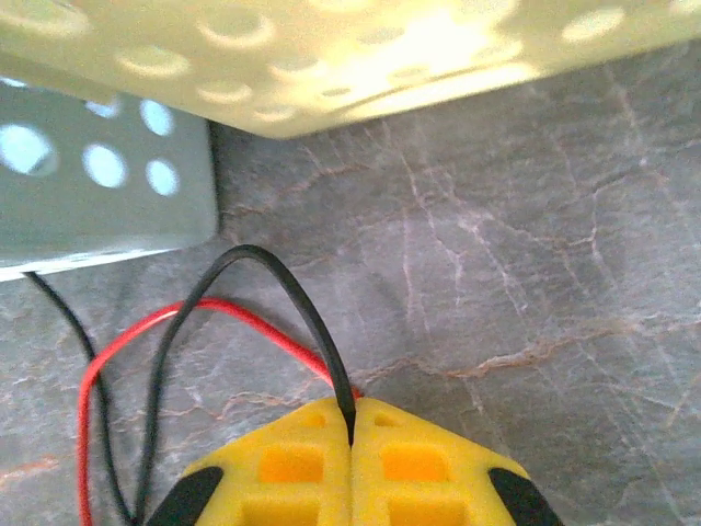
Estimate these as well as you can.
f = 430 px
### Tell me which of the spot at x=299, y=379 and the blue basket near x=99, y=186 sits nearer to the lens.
the blue basket near x=99, y=186

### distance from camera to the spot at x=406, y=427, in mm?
approx. 76 mm

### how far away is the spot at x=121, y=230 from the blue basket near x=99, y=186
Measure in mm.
approx. 10 mm

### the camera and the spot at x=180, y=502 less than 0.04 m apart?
no

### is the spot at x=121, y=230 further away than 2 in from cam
yes

